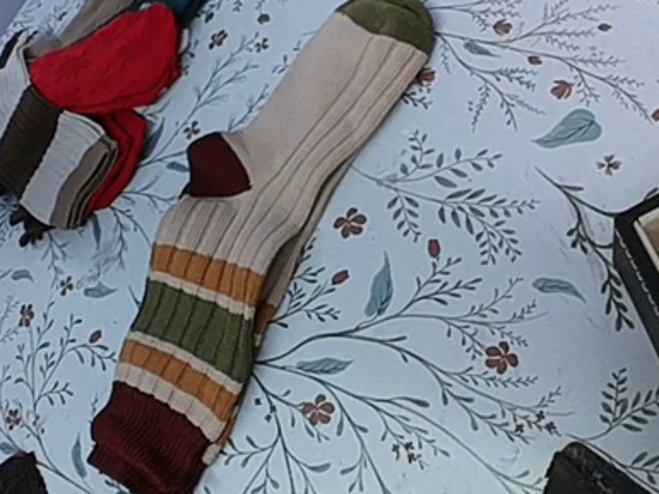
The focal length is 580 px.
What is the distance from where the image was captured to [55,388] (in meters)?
0.348

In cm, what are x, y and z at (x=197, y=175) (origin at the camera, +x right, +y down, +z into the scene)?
(-7.7, -4.2, 33.5)

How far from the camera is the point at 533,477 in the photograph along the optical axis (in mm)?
219

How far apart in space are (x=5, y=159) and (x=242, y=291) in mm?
279

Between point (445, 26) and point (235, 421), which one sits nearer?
point (235, 421)

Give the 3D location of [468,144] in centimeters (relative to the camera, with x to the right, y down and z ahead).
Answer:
(7.1, -5.1, 28.8)

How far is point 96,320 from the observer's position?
353mm

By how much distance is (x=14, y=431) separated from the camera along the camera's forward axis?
1.153ft

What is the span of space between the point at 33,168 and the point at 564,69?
0.382 metres

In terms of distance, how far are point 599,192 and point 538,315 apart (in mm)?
64

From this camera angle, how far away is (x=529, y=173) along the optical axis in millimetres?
267

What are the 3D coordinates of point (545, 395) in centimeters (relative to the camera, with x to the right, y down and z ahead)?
(9.0, 6.3, 22.9)

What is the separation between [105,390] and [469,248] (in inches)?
8.93

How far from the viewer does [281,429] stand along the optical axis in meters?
0.274

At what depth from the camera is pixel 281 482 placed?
10.37 inches

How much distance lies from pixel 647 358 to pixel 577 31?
0.570 ft

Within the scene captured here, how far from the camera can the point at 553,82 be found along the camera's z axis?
0.278m

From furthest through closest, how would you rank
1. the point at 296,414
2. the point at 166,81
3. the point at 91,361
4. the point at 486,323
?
the point at 166,81 > the point at 91,361 > the point at 296,414 > the point at 486,323

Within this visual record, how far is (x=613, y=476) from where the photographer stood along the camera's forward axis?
0.082 meters

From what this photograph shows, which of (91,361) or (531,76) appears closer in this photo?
(531,76)

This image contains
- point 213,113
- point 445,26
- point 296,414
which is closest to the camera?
point 296,414

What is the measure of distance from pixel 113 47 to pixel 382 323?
308 millimetres

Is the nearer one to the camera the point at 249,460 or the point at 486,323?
the point at 486,323
